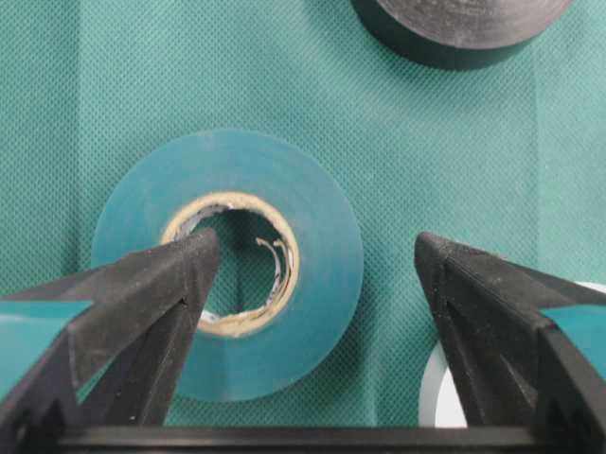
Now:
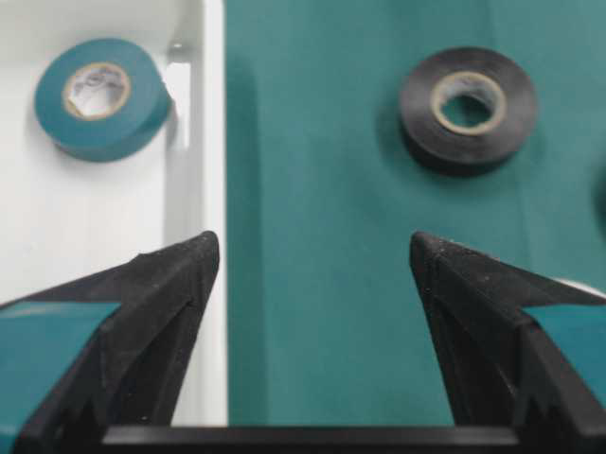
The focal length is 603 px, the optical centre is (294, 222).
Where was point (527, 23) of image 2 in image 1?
out of view
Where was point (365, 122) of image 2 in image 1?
out of view
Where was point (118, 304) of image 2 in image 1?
on the gripper
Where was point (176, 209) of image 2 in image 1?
out of view
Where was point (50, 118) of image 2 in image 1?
out of view
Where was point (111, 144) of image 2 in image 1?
out of view
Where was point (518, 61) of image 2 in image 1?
out of view
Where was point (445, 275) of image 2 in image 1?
on the gripper
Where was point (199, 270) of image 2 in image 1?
on the gripper
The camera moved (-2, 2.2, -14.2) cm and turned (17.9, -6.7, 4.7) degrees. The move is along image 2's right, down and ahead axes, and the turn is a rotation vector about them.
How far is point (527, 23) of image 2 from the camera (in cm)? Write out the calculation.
Match in image 1: out of view, so can't triangulate
Depth ≈ 34.9 cm
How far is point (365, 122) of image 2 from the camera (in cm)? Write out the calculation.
Match in image 1: out of view, so can't triangulate
Depth ≈ 33.6 cm
